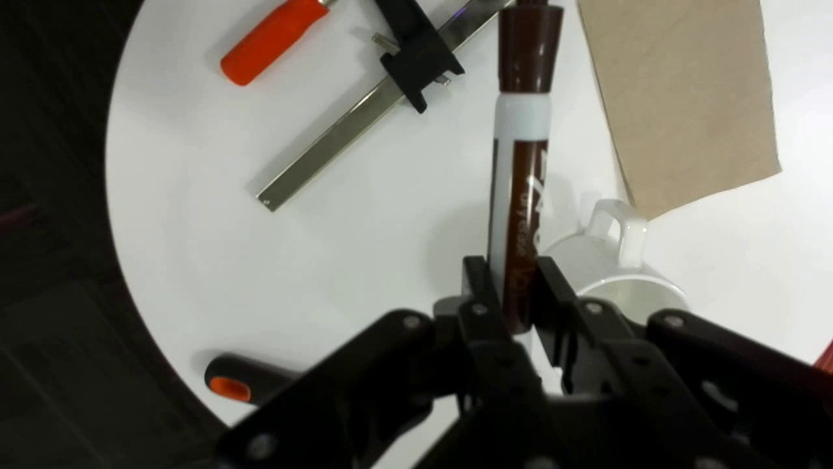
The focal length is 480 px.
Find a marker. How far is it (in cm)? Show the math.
Position in the image: (530, 21)
Opposite edges: (492, 165), (545, 171)
Apparent span = sqrt((545 - 492)**2 + (171 - 165)**2) = 53 px
True span ~ 1.5 cm
Distance = focal length * true span / apparent span = 480 * 1.5 / 53 = 13.6 cm
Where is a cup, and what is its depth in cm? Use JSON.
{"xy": [597, 258], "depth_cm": 31.3}
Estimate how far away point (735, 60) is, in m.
0.314
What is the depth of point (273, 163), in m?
0.345
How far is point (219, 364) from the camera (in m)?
0.406
